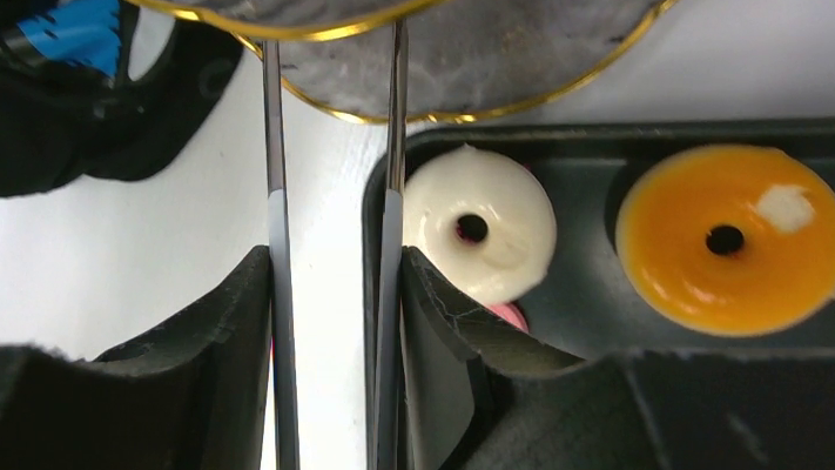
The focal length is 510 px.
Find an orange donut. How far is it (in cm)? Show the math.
Position in the image: (729, 237)
Edge pixels: (729, 145), (729, 335)
Span in the image = 335 - 145 = 190 px
Actual span ~ 6.9 cm
Depth = focal length * actual span / span in the image = 510 * 6.9 / 190 = 18.5 cm
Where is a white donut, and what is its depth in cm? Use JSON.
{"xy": [479, 222], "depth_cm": 22.5}
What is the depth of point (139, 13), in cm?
22.8
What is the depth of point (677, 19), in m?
0.204
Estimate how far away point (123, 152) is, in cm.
29.2
